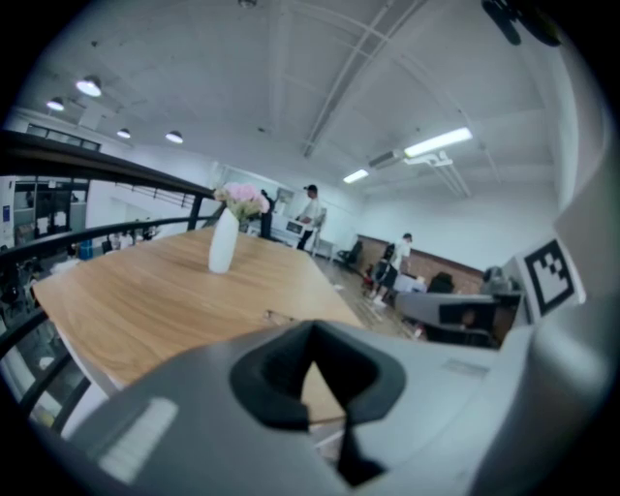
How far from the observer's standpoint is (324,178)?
5194mm

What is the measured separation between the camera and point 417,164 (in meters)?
2.690

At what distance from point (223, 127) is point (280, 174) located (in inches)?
101.64

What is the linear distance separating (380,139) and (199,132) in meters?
5.453

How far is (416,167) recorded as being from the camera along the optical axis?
2805 mm

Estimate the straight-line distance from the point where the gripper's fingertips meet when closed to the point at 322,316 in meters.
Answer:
0.328

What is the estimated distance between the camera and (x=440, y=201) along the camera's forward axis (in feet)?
8.945

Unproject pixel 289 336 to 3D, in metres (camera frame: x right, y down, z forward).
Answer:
(-0.013, 0.054, 0.081)

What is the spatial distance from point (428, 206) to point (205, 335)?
14.423 ft

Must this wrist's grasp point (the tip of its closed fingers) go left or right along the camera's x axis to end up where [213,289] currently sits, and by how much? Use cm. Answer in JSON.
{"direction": "left", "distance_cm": 26.1}

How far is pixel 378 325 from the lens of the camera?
1.894m

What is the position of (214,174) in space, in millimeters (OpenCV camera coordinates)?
(-3151, -2391, 3956)

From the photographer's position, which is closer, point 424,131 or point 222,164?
point 424,131

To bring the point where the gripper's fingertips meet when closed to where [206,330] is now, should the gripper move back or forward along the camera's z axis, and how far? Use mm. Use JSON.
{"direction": "forward", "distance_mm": 97}

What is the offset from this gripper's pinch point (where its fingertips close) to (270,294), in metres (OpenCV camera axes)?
(-0.131, 0.088, 0.315)

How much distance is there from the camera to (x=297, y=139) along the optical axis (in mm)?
3920

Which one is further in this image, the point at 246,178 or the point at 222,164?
the point at 246,178

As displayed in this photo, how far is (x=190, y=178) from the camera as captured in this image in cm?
375.4

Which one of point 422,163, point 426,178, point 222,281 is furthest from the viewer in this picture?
point 426,178

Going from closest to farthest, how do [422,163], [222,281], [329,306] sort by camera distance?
[222,281] → [329,306] → [422,163]

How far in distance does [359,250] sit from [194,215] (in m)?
4.777

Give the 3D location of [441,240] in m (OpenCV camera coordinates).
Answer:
(2.825, -0.158, 2.551)

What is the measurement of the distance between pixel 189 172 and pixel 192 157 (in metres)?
0.532

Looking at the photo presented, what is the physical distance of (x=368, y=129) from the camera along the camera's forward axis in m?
2.533

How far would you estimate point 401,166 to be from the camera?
3.057 m

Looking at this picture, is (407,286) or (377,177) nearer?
(407,286)

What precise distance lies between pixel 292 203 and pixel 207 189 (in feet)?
14.611
